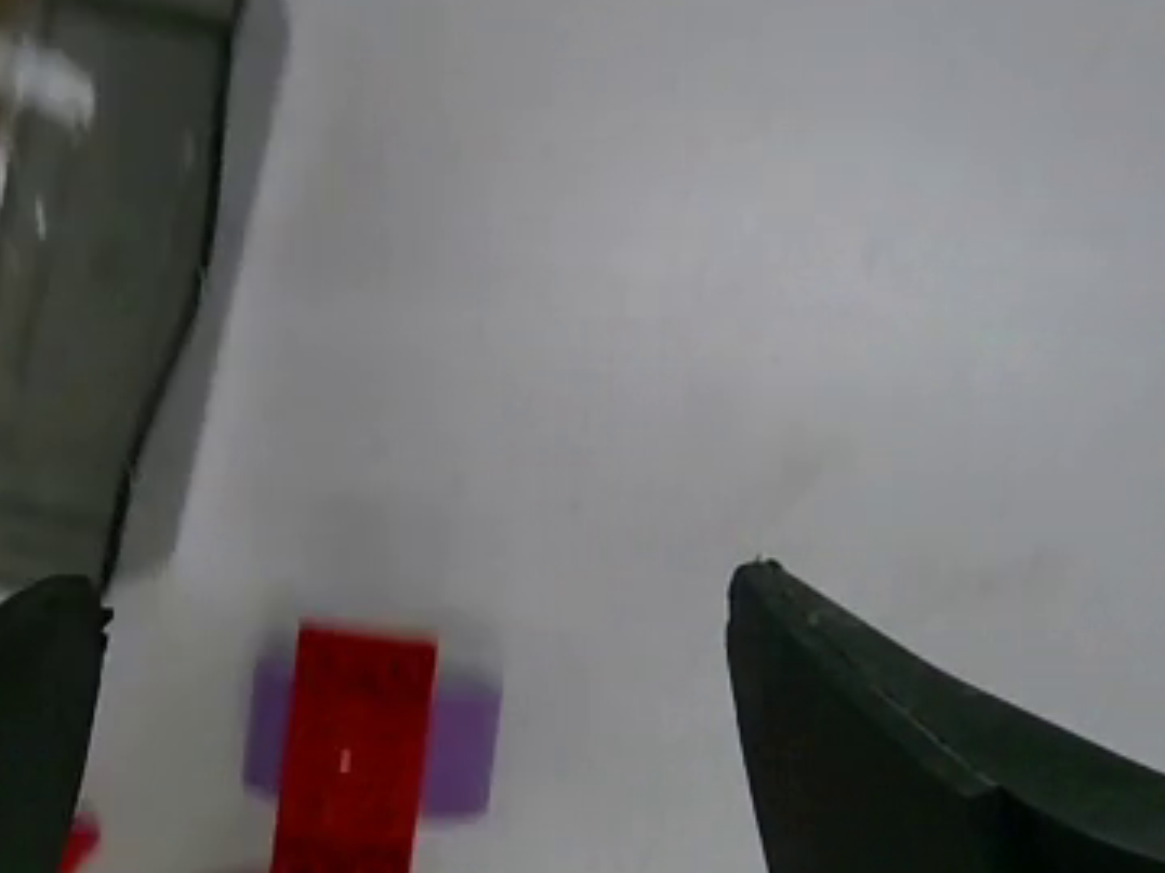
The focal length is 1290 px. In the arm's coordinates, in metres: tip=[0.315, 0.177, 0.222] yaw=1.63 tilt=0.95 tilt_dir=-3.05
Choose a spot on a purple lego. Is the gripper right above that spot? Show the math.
Purple lego: pixel (468, 696)
Going straight down, the gripper lands at: (481, 558)
Offset right in the picture: about -0.004 m
Offset up in the picture: about -0.036 m
Picture right, in the arm's axes = (cos(yaw), sin(yaw)) = (cos(1.63), sin(1.63)) = (-0.059, 0.998)
Picture up, in the arm's axes = (-sin(yaw), cos(yaw)) = (-0.998, -0.059)
Move = offset right * picture right + offset up * picture up = -0.004 * (-0.059, 0.998) + (-0.036) * (-0.998, -0.059) = (0.036, -0.002) m
Goal = tip + move = (0.315, 0.177) + (0.036, -0.002) = (0.351, 0.175) m
Distance to move = sqrt(0.036^2 + (-0.002)^2) = 0.036 m
Lined up (within 0.02 m)? 0.036 >= 0.02, so no
